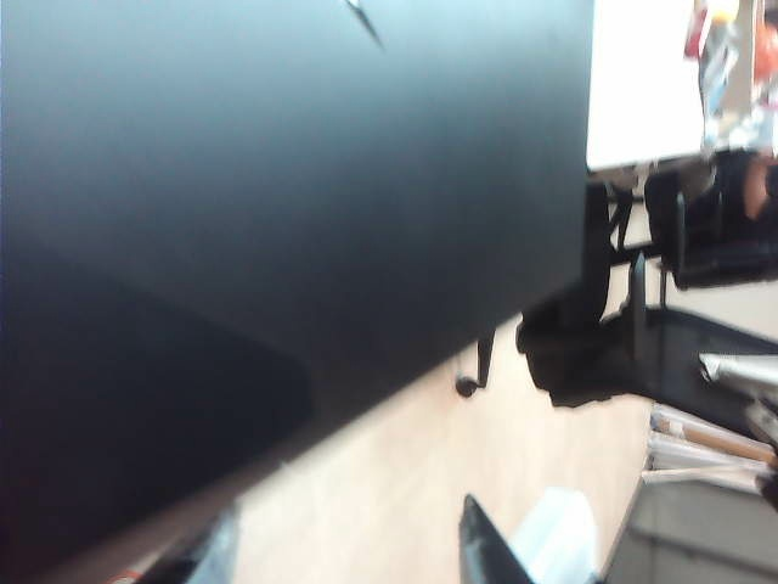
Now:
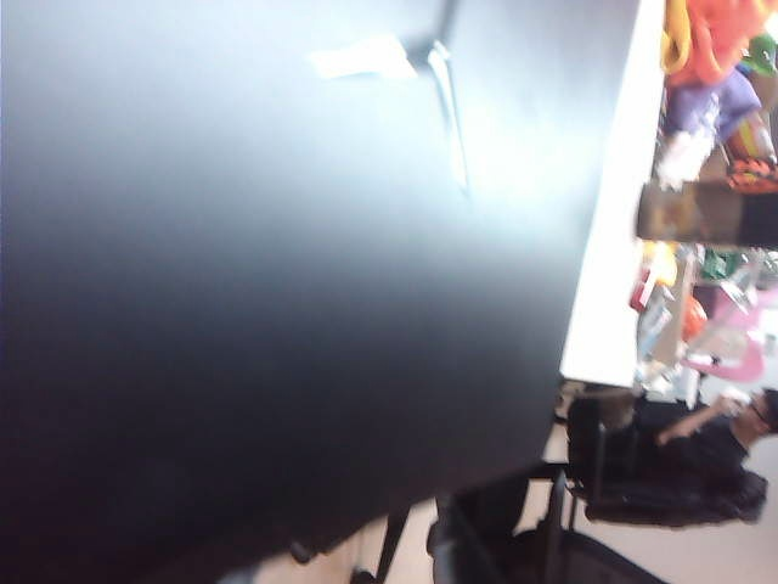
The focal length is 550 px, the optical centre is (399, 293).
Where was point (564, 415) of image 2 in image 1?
[641, 194]
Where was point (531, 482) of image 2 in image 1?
[612, 269]
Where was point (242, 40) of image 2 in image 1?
out of view
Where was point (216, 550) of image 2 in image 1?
on the gripper
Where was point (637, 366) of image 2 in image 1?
[706, 127]
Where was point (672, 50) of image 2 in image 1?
out of view
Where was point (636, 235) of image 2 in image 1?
out of view
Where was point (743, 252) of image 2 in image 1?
out of view
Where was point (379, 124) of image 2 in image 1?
out of view
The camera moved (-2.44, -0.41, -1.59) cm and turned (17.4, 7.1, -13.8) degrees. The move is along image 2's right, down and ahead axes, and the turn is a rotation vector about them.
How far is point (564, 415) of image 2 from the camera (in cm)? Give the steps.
Match in image 1: (641, 194)
Lens distortion: small
Without the rotation = (641, 194) rotated by (-17.4, -7.1, 13.8) degrees = (561, 412)
Shift in x = 561 - 564 = -3 px, too small to triangulate
Depth by eye ≈ 280.3 cm
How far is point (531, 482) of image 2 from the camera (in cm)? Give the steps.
Match in image 1: (612, 269)
Lens distortion: small
Without the rotation = (612, 269) rotated by (-17.4, -7.1, 13.8) degrees = (524, 480)
Shift in x = 524 - 531 = -7 px, too small to triangulate
Depth by eye ≈ 151.8 cm
